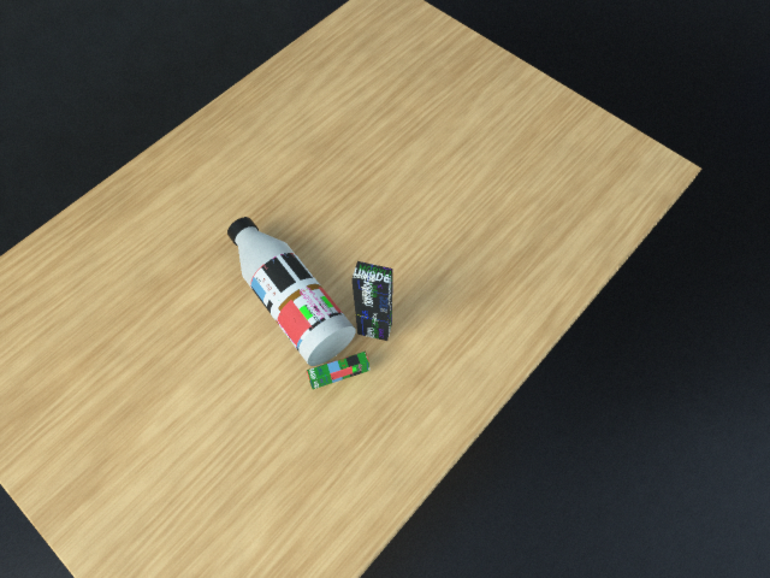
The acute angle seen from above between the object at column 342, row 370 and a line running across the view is 19 degrees.
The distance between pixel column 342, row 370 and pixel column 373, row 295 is 9.0 cm.
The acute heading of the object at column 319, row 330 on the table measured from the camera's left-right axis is 53 degrees.
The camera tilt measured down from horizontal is 63 degrees.
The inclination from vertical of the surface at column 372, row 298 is 0 degrees.
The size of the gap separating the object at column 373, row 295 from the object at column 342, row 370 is 2.5 cm.
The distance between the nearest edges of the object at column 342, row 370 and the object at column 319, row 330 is 0.5 cm.
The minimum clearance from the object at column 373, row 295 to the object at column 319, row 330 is 0.5 cm.
